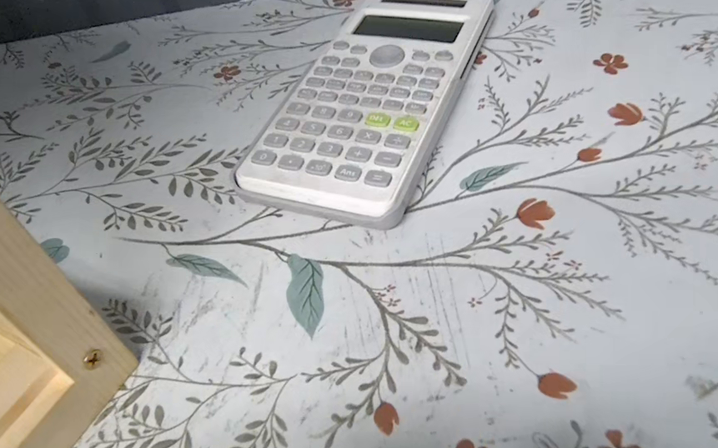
**which one is more distant the point at [480, 338] or the point at [374, 107]**
The point at [374, 107], I'd say.

**At what distance from the camera does the point at [324, 193] appear, in centimeters?**
24.5 cm.

**What's the depth to the point at [514, 206], in centimeters?**
That's 23.7 cm.

**Nearer to camera: the point at [200, 364], or the point at [384, 440]?**
The point at [384, 440] is in front.

**Distance of the point at [618, 223] from the lens, in centimeters?**
The point at [618, 223] sits about 22.1 cm away.

**Taking depth into account, what's the distance between the point at [384, 440] and the point at [374, 107], in centimeters?**
Around 15.4 cm.

**How far from the point at [200, 364] is the point at [618, 223], in centimeters?**
roughly 17.2 cm

